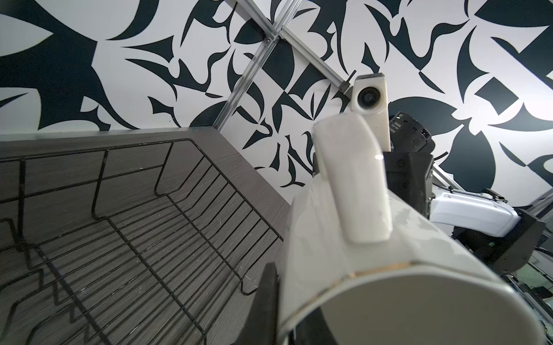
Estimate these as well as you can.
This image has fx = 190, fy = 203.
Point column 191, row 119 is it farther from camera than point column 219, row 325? yes
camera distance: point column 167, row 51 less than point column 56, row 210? no
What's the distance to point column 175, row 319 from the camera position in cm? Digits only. 29.2
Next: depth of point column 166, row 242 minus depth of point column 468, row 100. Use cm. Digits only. -25.1
